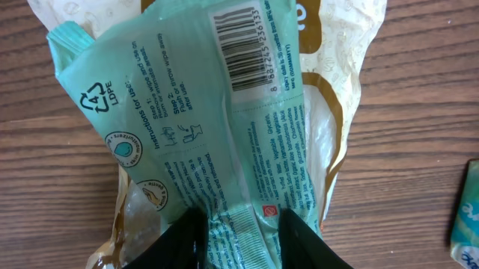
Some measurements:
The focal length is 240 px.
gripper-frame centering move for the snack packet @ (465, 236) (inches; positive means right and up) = (5.8, -2.2)
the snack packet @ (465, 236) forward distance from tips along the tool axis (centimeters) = 4.2
